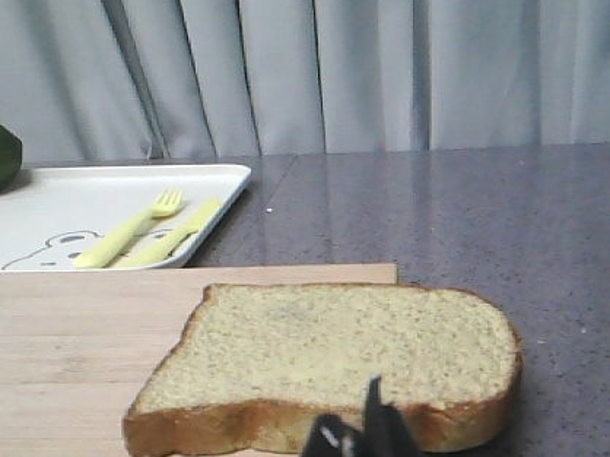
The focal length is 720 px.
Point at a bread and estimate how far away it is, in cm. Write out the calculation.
Pixel: (337, 352)
Edge pixels: (152, 373), (521, 362)
Apparent size = √((521 − 152)² + (373 − 362)²) = 369 px
Physical size ≈ 14.0 cm
Distance from the camera = focal length × physical size / apparent size = 720 × 14.0 / 369 = 27.3 cm
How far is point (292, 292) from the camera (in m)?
0.337
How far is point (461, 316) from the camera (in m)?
0.307
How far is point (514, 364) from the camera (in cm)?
27.1
